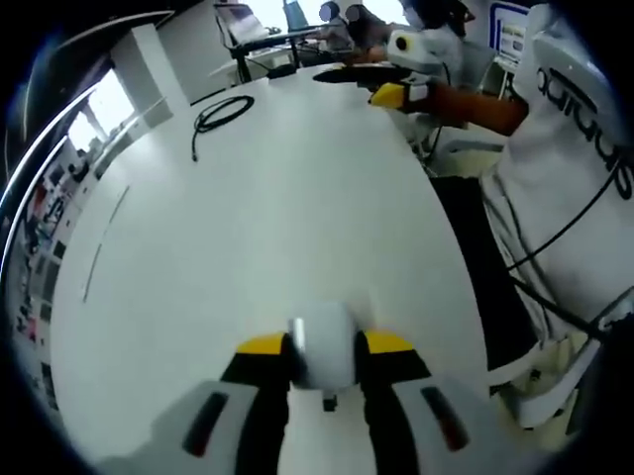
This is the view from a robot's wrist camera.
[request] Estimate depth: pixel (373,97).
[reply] From the viewpoint of this photo, pixel (373,97) is 0.212 m away.
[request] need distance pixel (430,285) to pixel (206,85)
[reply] The distance of pixel (430,285) from pixel (206,85) is about 5.464 m.
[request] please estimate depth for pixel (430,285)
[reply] From the lens, pixel (430,285) is about 0.133 m away.
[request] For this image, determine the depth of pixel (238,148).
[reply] The range from the camera to pixel (238,148) is 0.275 m.
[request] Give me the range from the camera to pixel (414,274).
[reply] The camera's distance to pixel (414,274) comes out to 0.140 m.
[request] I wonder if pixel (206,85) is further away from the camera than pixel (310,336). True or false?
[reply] true
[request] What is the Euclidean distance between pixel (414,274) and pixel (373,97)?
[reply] The distance separating pixel (414,274) and pixel (373,97) is roughly 0.214 m.
